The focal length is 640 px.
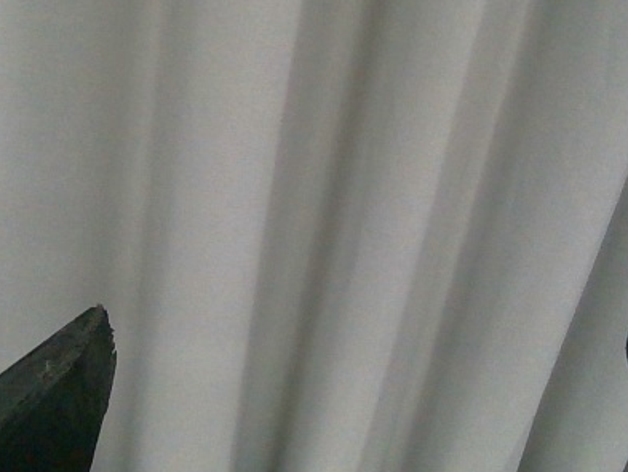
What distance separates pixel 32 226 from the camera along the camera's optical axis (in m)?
0.471

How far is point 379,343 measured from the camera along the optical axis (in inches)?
22.59

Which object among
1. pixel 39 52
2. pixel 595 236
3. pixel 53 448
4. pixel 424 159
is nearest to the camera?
pixel 53 448

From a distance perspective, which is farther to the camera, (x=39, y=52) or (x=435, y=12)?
(x=435, y=12)

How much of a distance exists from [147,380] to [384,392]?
0.215 m

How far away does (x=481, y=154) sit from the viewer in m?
0.536

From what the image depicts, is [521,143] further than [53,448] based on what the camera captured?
Yes

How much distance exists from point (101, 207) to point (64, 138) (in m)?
0.066

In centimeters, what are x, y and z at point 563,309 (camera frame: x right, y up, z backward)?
(22.6, -6.6, -58.1)

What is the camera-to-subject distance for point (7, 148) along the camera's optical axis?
0.434m

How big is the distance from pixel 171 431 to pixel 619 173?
1.479 feet

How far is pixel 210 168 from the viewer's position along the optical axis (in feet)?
1.590

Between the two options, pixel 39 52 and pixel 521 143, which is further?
pixel 521 143

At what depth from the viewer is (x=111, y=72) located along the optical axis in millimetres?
452

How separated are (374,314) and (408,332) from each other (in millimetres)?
44

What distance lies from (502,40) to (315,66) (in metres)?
0.149

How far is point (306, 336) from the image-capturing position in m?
0.602

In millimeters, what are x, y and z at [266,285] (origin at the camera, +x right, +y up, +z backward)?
(-41, -41, -546)

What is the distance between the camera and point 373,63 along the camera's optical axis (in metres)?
0.483

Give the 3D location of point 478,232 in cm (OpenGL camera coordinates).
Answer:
(14.8, 0.4, -57.4)

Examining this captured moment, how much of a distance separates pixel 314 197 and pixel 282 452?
0.282 meters

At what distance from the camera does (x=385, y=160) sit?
51.1 centimetres

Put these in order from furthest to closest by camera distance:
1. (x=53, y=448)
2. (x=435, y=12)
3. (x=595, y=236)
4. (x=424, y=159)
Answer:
(x=595, y=236)
(x=424, y=159)
(x=435, y=12)
(x=53, y=448)
